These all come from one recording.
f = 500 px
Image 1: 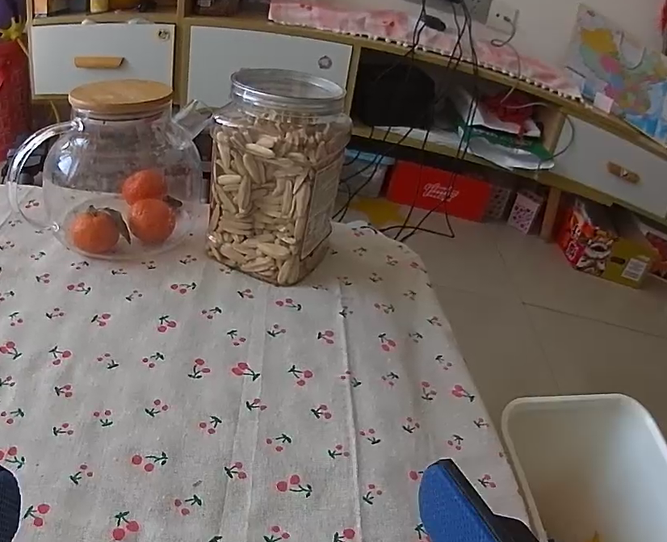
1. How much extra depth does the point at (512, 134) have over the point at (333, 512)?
94.7 centimeters.
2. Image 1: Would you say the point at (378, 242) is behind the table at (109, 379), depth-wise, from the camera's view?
Yep.
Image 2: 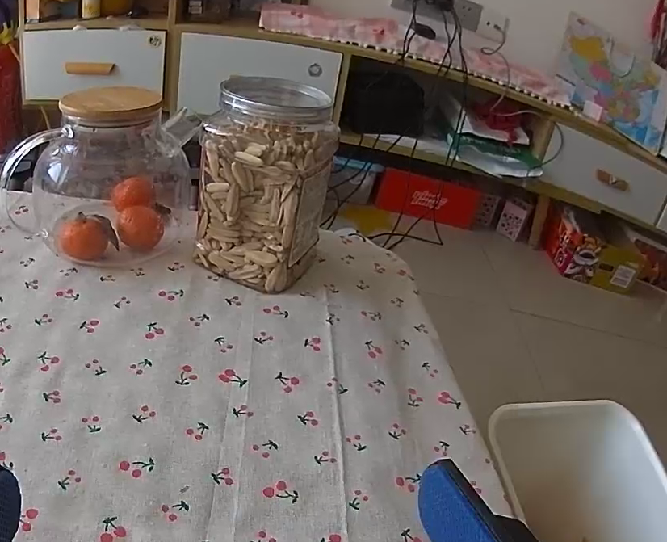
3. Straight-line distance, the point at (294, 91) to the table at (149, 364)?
22.6 centimeters.
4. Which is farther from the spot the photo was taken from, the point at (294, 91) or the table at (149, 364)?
The point at (294, 91).
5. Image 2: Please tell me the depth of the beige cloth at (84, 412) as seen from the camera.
25.5 centimeters.
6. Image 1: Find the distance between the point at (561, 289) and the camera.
117.2 centimeters.
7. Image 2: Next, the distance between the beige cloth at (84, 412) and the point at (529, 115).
127.5 centimeters.
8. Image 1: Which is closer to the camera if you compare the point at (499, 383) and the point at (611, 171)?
The point at (499, 383).
